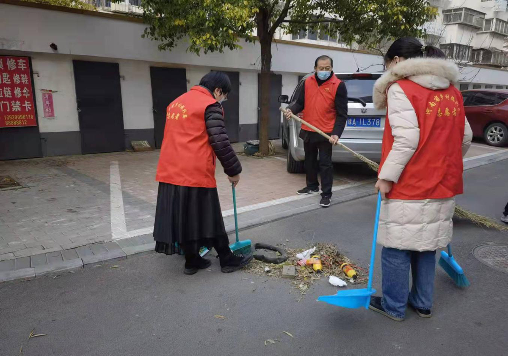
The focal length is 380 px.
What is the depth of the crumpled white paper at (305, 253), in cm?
369.9
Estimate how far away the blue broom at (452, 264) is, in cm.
323.0
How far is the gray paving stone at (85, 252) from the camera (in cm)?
378.0
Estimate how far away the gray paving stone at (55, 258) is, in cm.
364.1
